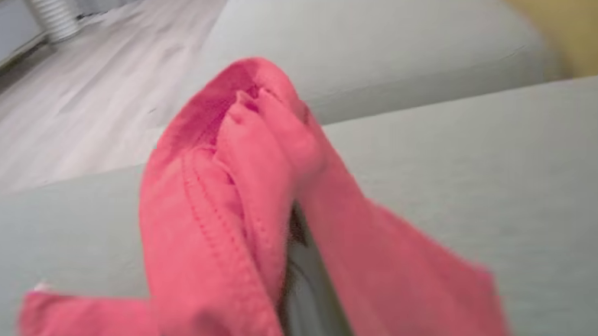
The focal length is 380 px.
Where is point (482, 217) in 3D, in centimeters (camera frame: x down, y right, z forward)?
(3.1, 11.3, 24.9)

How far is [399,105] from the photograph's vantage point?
498 mm

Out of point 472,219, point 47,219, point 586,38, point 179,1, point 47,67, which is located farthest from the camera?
point 179,1

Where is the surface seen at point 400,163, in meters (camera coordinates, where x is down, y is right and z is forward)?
(-0.004, 0.079, 0.308)

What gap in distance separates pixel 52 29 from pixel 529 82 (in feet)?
10.822

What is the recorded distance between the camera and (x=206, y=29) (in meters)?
2.073

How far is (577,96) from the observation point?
13.69 inches

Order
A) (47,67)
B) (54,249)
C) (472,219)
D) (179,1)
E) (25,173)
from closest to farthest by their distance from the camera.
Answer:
1. (472,219)
2. (54,249)
3. (25,173)
4. (47,67)
5. (179,1)

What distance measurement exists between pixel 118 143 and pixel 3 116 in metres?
1.079

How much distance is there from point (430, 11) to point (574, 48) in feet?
0.620

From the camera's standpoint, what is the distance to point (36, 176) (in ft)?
3.975

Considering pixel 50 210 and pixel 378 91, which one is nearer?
pixel 50 210

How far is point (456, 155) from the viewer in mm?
303

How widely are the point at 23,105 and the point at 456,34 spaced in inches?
84.53

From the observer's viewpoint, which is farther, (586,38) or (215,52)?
(215,52)

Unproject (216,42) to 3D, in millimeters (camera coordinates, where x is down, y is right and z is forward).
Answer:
(-251, -166, 731)

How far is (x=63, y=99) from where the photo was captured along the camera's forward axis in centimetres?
175.6

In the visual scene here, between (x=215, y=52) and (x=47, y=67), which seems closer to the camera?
(x=215, y=52)

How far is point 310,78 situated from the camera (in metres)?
0.523

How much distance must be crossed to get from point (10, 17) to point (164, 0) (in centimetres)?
118.9

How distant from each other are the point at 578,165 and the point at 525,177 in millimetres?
36

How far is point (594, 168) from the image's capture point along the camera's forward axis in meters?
0.266

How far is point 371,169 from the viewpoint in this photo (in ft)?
1.011
